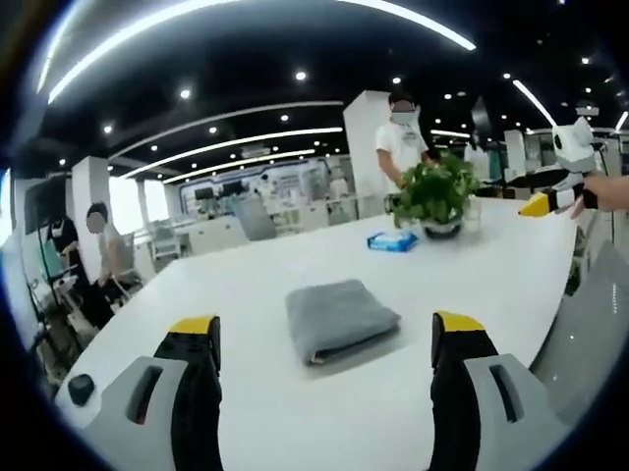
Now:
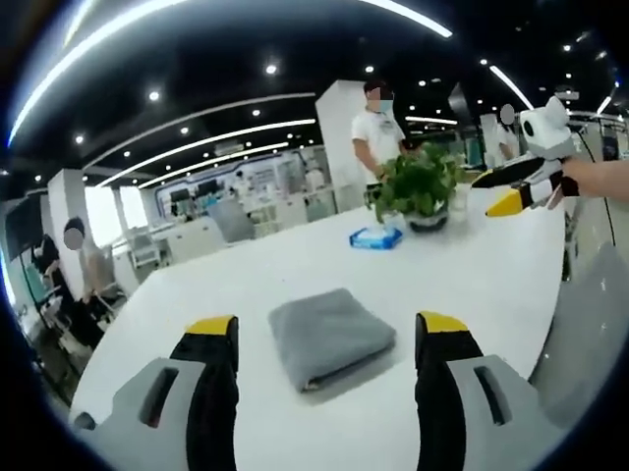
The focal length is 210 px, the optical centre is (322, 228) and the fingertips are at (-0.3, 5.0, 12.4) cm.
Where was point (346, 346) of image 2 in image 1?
[353, 326]
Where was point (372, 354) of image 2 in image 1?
[377, 334]
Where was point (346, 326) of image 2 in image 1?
[355, 309]
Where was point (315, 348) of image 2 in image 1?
[325, 327]
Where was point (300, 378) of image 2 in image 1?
[307, 352]
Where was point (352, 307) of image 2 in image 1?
[363, 295]
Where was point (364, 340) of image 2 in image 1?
[370, 322]
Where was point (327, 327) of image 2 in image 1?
[337, 309]
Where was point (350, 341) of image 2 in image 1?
[357, 322]
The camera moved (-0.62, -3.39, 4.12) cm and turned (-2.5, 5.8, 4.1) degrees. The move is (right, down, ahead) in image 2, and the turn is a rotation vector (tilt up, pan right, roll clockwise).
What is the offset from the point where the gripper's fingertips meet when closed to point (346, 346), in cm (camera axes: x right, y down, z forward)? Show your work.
Match in image 1: (353, 326)
Lens distortion: too large to triangulate
Estimated depth ≈ 26.3 cm
Right of the camera ≈ 3.4 cm
Down from the camera ≈ 16.9 cm
From the fingertips = (right, down, depth) - fingertips = (3.4, 16.9, 26.3) - (-0.3, 5.0, 12.4) = (3.7, 11.9, 13.9) cm
Between the fingers? no
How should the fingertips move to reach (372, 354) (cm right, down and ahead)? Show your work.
Match in image 1: (377, 334)
Lens distortion: too large to triangulate
Estimated depth ≈ 28.0 cm
Right of the camera ≈ 7.9 cm
Down from the camera ≈ 19.8 cm
From the fingertips = (right, down, depth) - fingertips = (7.9, 19.8, 28.0) - (-0.3, 5.0, 12.4) = (8.2, 14.8, 15.6) cm
Between the fingers? no
